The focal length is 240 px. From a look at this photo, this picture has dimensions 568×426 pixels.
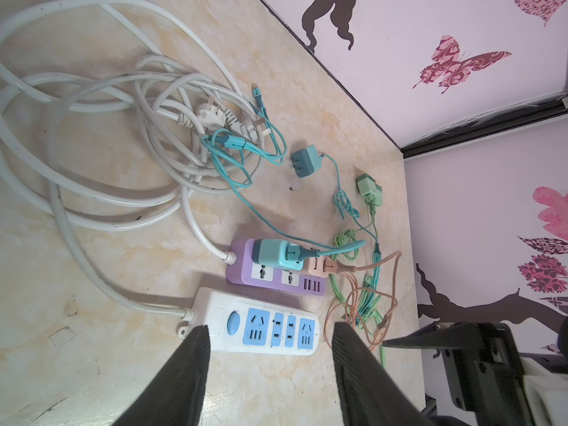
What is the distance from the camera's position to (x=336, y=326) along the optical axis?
9.7cm

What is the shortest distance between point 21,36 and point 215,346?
293mm

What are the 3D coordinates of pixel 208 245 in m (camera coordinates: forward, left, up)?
(0.247, 0.080, -0.031)

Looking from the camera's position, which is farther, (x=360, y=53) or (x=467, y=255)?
(x=467, y=255)

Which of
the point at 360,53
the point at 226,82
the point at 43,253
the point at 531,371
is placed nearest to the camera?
the point at 43,253

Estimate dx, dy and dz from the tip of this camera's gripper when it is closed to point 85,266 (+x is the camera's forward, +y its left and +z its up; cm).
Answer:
(8.3, 15.0, 0.8)

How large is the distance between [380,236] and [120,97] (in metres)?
0.590

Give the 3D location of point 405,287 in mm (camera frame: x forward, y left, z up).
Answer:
(695, -336, -190)

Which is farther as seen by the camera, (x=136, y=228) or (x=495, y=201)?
(x=495, y=201)

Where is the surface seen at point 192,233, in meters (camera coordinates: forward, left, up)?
(0.257, 0.101, -0.021)

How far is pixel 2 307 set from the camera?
153 millimetres

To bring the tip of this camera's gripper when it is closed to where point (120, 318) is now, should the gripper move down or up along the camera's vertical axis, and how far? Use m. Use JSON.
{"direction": "down", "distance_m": 0.039}

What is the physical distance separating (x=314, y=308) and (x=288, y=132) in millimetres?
276

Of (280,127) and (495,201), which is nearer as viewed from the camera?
(280,127)

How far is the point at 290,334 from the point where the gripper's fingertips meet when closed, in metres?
0.232

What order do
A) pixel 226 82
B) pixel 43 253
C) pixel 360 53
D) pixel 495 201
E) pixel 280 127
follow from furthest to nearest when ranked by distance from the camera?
1. pixel 495 201
2. pixel 360 53
3. pixel 280 127
4. pixel 226 82
5. pixel 43 253

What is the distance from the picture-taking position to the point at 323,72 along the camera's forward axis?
52.2 cm

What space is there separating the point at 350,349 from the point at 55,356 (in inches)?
8.55

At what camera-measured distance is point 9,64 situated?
0.163m

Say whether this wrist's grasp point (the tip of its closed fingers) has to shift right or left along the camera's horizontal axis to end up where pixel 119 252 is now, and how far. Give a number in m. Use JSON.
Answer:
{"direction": "left", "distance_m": 0.141}

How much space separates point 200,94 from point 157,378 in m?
0.288

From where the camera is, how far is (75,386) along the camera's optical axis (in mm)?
176

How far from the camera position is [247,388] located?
0.286 m

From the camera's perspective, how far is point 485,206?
738 mm

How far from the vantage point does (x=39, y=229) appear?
16.9 centimetres

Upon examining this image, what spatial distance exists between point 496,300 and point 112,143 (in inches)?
35.91

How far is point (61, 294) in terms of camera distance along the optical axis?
0.175 m
